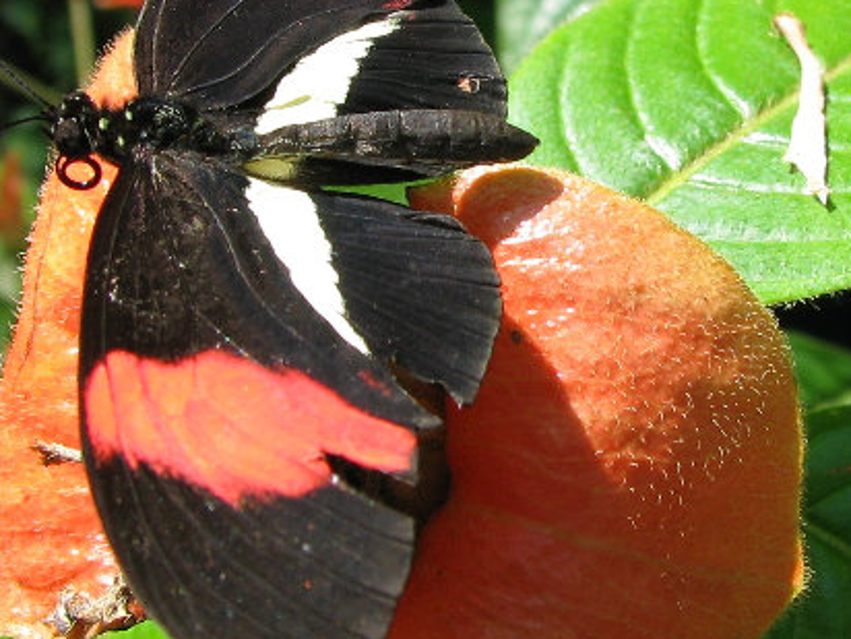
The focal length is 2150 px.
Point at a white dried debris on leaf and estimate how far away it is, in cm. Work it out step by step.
Location: (808, 112)
Edge pixels: (794, 15), (823, 203)
Size in pixels = √((823 - 794)² + (203 - 15)²) = 190 px
Physical size ≈ 1.8 cm
Depth = focal length × physical size / size in pixels = 2150 × 1.8 / 190 = 20.4 cm
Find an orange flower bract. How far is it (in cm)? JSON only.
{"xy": [525, 532], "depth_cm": 15.6}
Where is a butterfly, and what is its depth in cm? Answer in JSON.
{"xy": [281, 267], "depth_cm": 16.0}
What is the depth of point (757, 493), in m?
0.165
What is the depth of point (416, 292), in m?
0.157
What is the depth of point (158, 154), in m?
0.175
